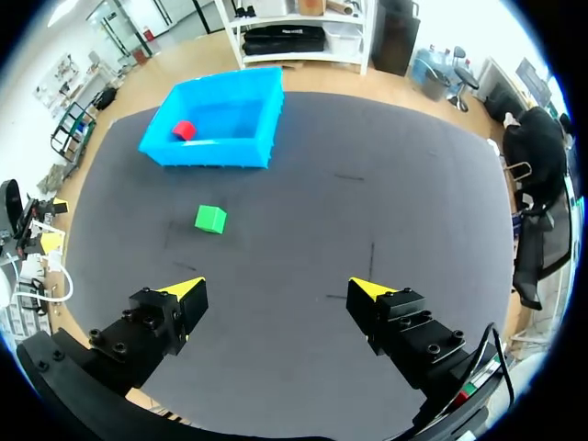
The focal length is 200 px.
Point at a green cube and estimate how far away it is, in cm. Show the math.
Location: (211, 218)
Edges: (208, 232), (213, 206)
Span in pixels = sqrt((213 - 208)^2 + (232 - 206)^2) = 26 px
Actual span ≈ 3.4 cm
Depth = focal length * actual span / span in pixels = 200 * 3.4 / 26 = 26.2 cm
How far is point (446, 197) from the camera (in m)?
0.230
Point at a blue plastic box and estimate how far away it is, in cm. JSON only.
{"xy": [233, 107], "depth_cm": 33.2}
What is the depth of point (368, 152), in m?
0.269
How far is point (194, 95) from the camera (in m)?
0.310
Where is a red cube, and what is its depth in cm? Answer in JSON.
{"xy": [185, 129], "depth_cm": 29.8}
